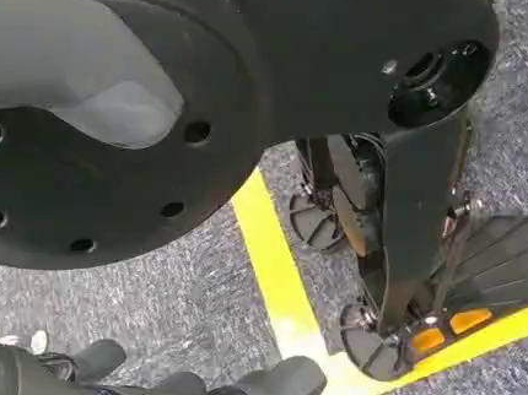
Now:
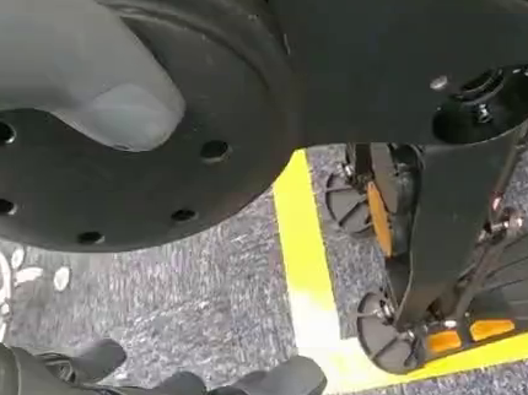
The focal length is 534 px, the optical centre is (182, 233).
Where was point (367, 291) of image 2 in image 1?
[346, 303]
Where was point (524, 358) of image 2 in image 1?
[506, 343]
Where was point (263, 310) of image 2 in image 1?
[247, 340]
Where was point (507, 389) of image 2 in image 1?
[496, 376]
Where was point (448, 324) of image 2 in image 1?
[429, 321]
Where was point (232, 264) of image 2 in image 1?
[210, 299]
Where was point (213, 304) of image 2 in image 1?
[196, 342]
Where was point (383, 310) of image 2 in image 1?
[365, 318]
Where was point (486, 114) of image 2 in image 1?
[435, 97]
